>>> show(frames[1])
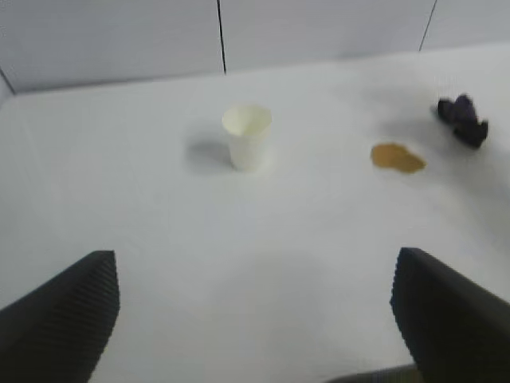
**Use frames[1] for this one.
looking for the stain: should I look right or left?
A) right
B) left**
A

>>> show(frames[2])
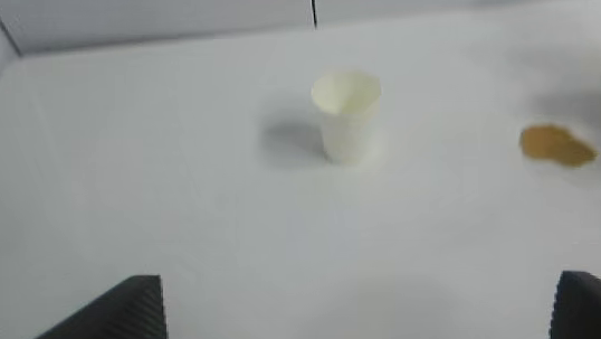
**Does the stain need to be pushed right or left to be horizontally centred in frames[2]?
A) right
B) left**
B

